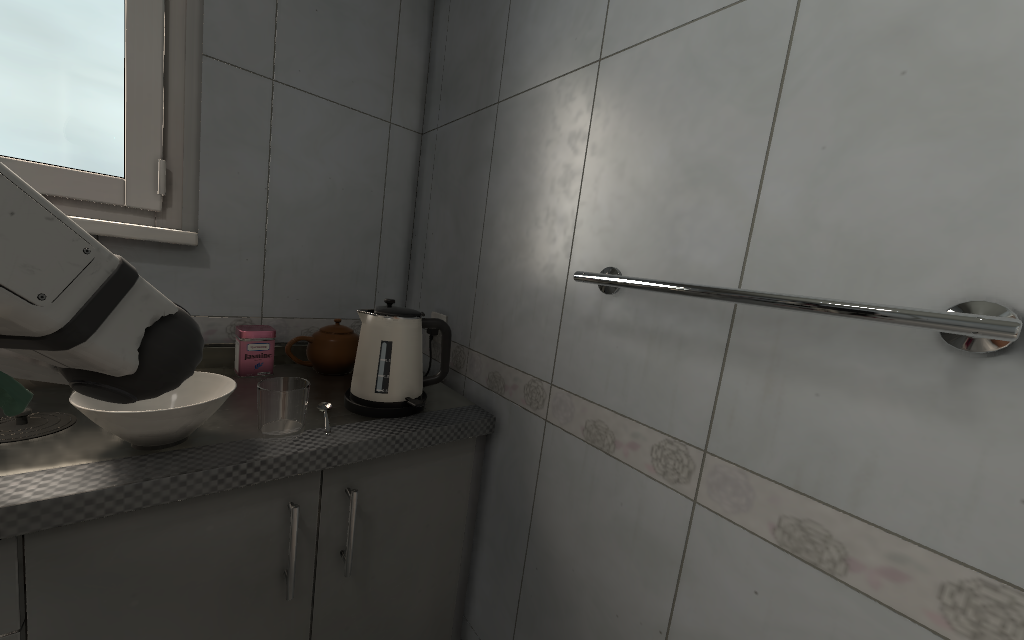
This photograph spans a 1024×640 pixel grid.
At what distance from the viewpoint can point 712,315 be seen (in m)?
0.52

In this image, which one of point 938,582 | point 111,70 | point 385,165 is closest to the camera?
point 938,582

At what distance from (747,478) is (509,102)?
856 mm

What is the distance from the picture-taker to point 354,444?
0.68 meters

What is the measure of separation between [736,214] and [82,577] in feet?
3.23

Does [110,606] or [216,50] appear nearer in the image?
[110,606]

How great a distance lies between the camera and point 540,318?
0.78 metres

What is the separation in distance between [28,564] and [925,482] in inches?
39.65

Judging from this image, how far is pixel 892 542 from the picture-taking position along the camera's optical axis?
38.3 cm

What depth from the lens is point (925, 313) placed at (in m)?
0.32

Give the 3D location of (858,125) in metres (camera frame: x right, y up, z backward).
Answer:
(0.374, 0.210, -0.408)

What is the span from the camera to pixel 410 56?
44.77 inches

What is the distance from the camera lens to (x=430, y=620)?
897mm

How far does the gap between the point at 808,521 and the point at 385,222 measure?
1.18 m

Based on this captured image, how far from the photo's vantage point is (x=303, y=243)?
104.9 centimetres

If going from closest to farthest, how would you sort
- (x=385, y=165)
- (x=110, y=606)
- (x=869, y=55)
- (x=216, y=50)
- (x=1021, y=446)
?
1. (x=1021, y=446)
2. (x=869, y=55)
3. (x=110, y=606)
4. (x=216, y=50)
5. (x=385, y=165)

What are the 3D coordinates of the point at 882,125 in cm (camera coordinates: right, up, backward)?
(38.5, 20.2, -39.4)

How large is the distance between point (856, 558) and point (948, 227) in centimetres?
34.7

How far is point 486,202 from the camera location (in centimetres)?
93.1

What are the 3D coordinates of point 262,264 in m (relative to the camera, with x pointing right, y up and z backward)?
(-0.657, 0.146, -0.997)

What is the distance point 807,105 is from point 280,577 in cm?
104.6

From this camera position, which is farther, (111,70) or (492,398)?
(111,70)
